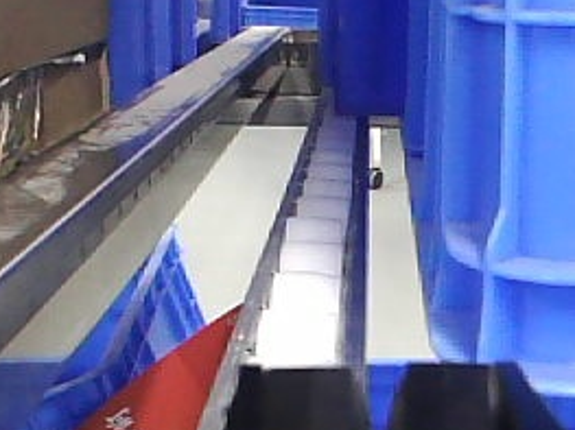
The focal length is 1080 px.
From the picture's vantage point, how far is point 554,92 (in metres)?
0.236

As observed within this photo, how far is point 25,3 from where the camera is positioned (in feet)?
1.595

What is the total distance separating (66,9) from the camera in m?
0.555

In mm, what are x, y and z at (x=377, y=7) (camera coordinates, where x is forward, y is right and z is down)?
(679, 57, -133)

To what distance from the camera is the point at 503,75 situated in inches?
9.25

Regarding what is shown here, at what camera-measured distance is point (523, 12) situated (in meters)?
0.230

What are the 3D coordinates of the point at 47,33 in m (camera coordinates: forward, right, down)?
(0.523, -0.114, -0.087)

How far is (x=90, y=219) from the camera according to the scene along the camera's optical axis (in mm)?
371

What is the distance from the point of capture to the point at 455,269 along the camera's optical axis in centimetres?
27.3

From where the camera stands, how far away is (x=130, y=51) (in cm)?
67.5

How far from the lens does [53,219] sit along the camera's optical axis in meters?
0.341
